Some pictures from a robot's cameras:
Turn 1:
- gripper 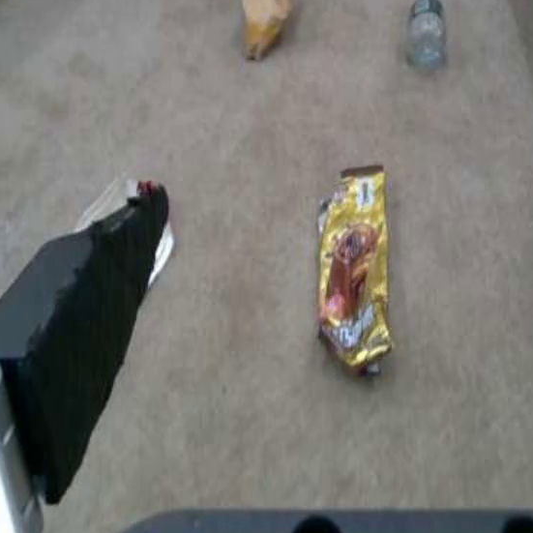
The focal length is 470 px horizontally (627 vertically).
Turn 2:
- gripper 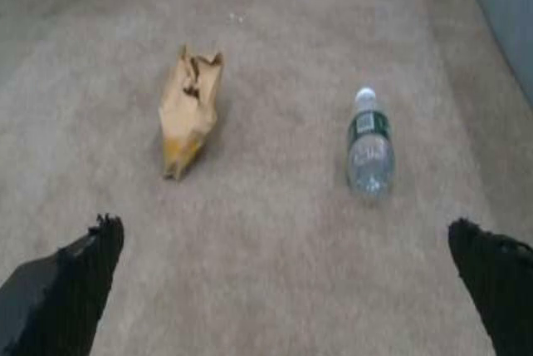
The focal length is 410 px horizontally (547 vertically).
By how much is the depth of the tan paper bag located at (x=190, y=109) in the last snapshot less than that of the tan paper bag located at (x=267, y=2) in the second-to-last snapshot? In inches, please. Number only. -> 7.0
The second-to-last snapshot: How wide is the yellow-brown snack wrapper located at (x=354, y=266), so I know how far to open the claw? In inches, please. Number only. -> 2.7
